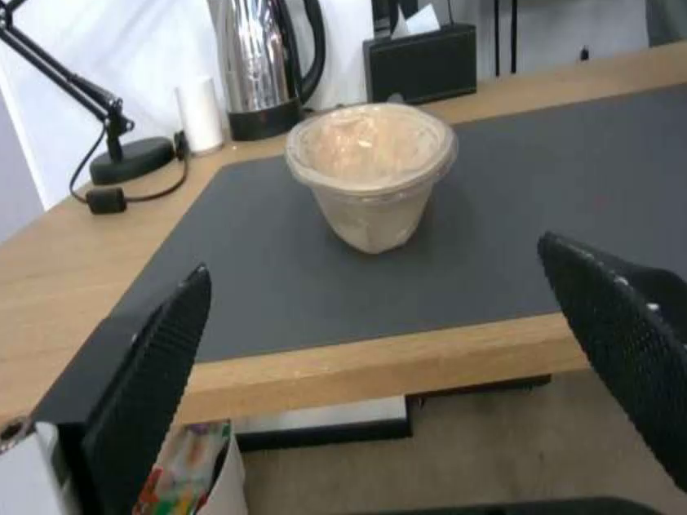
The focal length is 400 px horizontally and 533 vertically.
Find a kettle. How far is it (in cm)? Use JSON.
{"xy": [267, 89], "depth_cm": 71.6}
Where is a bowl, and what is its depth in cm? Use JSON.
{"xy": [370, 161], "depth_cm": 41.8}
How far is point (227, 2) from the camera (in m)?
0.682
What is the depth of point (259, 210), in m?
0.457
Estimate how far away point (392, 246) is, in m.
0.331
